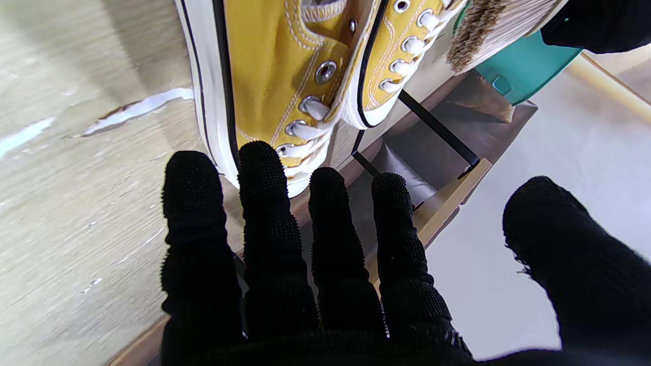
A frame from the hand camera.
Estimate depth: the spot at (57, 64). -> Close to 0.093 m.
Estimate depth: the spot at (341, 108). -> Close to 0.153 m.
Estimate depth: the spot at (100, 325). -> Close to 0.265 m.
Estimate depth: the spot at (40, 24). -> Close to 0.083 m.
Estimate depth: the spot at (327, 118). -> Close to 0.148 m.
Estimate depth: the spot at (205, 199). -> Close to 0.079 m.
